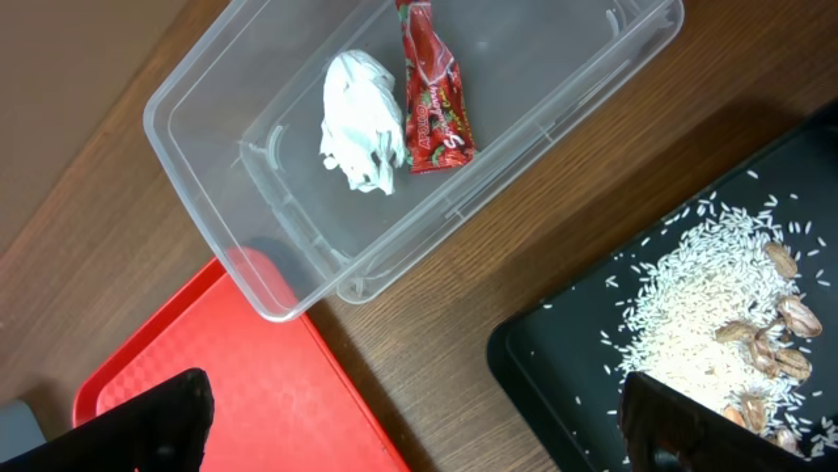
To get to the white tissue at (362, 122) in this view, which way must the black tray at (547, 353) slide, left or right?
left
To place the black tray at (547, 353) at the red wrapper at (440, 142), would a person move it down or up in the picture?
up
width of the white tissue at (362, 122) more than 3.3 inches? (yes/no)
no
